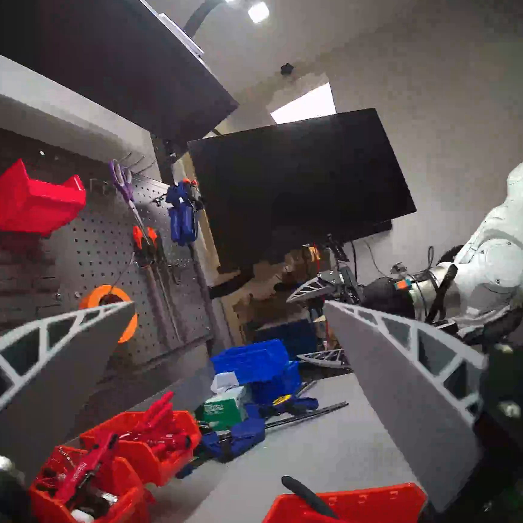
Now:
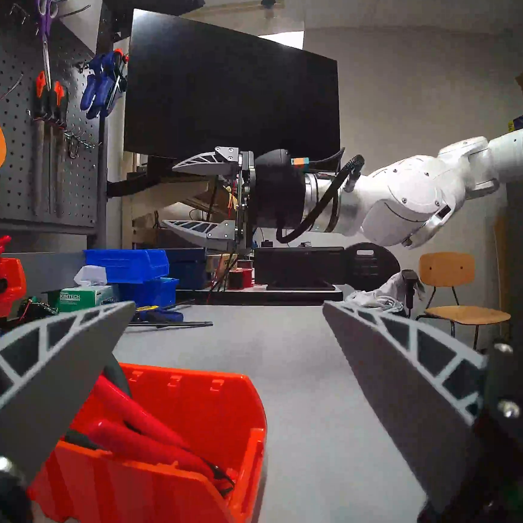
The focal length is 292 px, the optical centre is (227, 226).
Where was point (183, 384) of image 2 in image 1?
[369, 499]
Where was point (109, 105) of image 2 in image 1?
[195, 229]
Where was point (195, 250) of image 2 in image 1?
[299, 321]
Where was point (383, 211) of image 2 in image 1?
[482, 292]
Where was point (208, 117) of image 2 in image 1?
[281, 213]
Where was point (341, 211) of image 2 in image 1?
[447, 302]
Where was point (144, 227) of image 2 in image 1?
[243, 306]
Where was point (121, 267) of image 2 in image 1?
[247, 367]
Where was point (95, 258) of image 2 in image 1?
[221, 362]
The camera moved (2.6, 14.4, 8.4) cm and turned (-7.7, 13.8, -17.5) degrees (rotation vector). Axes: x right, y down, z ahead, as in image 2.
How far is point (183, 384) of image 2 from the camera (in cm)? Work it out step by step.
Match in image 1: (369, 499)
Lens distortion: too large to triangulate
Depth: about 20.2 cm
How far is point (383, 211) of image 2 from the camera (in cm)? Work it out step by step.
Match in image 1: (482, 292)
Lens distortion: too large to triangulate
Depth: about 34.5 cm
